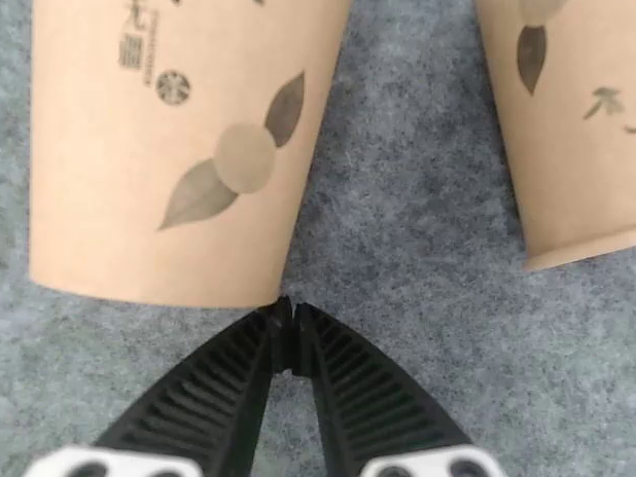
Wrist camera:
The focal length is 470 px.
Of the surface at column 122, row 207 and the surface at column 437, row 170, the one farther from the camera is the surface at column 437, row 170.
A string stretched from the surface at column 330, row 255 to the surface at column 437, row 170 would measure 4.2 cm.
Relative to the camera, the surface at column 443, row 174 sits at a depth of 14.4 cm.
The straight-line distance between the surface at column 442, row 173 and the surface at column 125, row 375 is 11.1 cm.
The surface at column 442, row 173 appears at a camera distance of 14.4 cm.
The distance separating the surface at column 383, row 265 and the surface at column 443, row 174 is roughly 3.4 cm.
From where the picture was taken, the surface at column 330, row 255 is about 13.9 cm away.
